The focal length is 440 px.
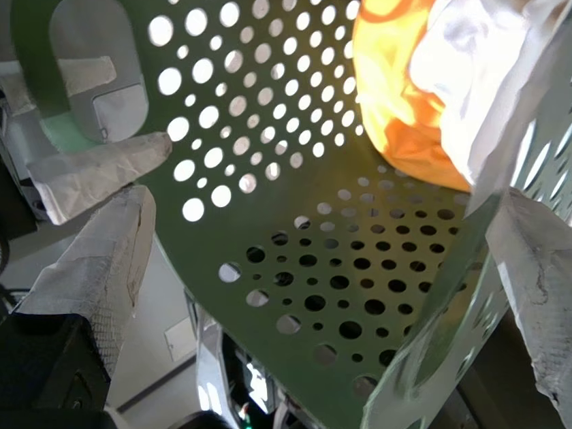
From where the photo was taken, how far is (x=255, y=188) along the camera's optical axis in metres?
0.43

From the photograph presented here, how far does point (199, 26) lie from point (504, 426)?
40.0 cm

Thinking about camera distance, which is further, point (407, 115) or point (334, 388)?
point (407, 115)

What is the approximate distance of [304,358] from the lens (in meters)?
0.32

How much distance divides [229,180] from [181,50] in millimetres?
127

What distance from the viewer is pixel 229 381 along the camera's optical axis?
2.285ft

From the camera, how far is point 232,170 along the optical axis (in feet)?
1.33

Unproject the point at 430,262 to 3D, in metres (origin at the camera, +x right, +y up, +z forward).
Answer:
(0.129, -0.043, 0.391)

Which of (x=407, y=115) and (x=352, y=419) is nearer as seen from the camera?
(x=352, y=419)

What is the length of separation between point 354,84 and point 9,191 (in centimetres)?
34.2

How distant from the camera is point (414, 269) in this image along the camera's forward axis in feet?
1.30

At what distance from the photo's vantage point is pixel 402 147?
1.550ft

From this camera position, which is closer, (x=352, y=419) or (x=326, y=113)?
(x=352, y=419)

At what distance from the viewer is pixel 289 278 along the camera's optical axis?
15.35 inches

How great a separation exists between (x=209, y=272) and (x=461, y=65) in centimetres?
25.2

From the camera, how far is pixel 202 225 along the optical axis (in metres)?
0.40

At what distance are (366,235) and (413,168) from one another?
0.11m

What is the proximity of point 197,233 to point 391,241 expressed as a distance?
0.18 metres

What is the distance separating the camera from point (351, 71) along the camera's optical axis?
0.45m

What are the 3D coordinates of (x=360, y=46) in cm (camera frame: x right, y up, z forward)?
(6.7, 15.1, 39.5)

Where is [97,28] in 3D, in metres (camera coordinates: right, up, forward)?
(-0.118, 0.117, 0.274)
